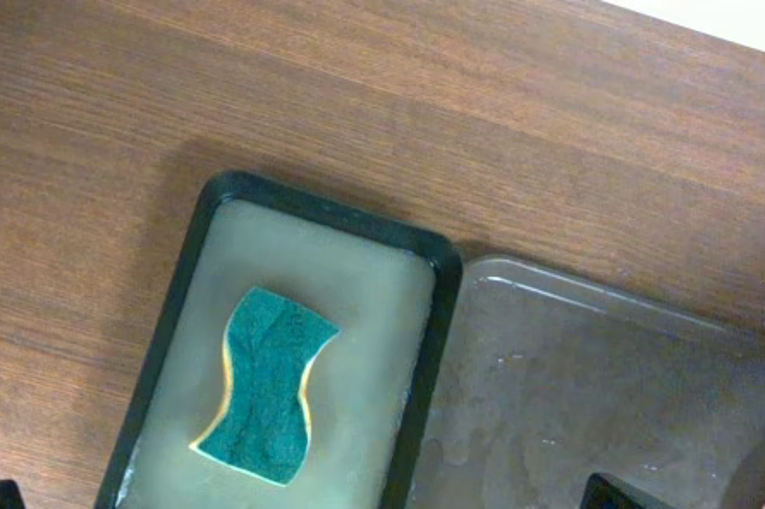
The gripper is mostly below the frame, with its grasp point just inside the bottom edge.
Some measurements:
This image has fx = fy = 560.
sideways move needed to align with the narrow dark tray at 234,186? 52 mm left
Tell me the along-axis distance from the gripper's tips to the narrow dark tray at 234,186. roughly 323 mm
